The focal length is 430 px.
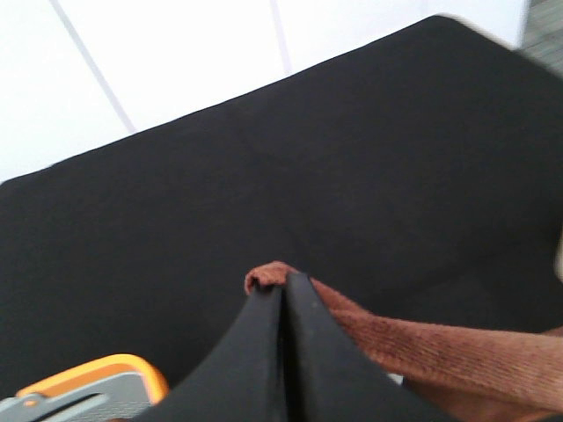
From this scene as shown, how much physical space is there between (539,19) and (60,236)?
2.53m

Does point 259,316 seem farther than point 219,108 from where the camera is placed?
No

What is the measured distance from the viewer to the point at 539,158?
2.408 ft

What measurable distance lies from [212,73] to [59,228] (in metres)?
0.46

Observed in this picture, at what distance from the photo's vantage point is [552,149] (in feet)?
2.44

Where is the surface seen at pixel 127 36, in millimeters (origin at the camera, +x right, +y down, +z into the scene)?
(-304, -311, 877)

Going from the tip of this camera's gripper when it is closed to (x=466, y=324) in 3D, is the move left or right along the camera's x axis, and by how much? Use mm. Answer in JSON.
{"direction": "right", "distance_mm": 243}

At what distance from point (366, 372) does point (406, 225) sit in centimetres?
64.8

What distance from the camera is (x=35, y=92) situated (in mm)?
882

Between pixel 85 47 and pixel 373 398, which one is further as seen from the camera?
pixel 85 47

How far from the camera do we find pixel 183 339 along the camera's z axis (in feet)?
2.08

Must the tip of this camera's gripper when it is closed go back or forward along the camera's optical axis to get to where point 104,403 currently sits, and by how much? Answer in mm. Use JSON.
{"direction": "forward", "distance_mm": 357}

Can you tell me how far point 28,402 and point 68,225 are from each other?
0.46m

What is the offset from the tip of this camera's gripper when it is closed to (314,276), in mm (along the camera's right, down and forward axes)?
(53, 98, 541)

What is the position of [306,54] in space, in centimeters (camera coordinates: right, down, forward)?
(6.5, -33.6, 107.1)

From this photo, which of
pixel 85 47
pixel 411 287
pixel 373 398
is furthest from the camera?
pixel 85 47

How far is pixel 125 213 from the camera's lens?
0.83 m

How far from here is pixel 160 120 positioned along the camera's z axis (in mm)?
1029

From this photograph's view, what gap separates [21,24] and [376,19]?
0.78 metres

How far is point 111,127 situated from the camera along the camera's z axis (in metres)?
0.99

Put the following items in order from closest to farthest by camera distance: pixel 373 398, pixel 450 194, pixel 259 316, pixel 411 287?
pixel 373 398 < pixel 259 316 < pixel 411 287 < pixel 450 194

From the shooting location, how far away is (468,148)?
78.1cm

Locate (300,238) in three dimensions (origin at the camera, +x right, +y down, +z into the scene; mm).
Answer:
(34, 78, 715)

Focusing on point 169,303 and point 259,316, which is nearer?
point 259,316

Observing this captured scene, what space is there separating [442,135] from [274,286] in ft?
2.56

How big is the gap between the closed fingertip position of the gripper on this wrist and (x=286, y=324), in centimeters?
2.1

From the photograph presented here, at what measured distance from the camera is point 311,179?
80.0 cm
